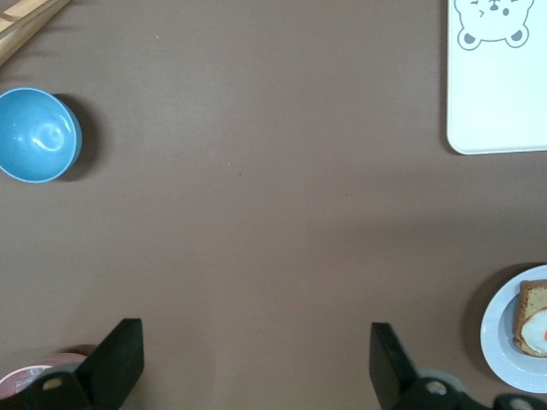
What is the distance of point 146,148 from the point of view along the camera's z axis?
0.607 meters

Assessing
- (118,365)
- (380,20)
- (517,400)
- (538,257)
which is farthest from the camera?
(538,257)

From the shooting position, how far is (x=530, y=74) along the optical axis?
1.854 ft

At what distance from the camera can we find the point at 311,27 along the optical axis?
1.861 feet

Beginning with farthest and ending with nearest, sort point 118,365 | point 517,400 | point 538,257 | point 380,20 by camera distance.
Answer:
point 538,257 → point 380,20 → point 118,365 → point 517,400

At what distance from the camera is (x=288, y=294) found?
640mm

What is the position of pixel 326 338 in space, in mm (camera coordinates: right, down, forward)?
(89, 225, 651)

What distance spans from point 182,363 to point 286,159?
391mm

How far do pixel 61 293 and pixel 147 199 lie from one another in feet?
0.736

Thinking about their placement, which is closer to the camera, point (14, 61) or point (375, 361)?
point (375, 361)

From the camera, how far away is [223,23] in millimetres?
571

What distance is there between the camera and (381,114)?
58.5 centimetres

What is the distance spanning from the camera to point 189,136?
601mm

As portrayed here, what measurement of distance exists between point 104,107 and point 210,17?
0.214m

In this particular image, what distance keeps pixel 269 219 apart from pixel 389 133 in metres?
0.230

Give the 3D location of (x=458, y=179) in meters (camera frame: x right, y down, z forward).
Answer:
(0.291, -0.041, 0.598)

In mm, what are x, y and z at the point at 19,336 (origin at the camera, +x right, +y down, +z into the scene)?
(-435, 225, 669)

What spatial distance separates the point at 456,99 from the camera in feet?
1.885

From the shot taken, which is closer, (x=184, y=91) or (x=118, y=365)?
(x=118, y=365)

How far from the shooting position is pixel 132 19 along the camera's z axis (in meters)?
0.574

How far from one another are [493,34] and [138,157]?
0.569 m

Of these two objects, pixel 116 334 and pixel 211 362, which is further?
pixel 211 362

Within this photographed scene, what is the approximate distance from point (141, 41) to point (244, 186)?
26.7 cm
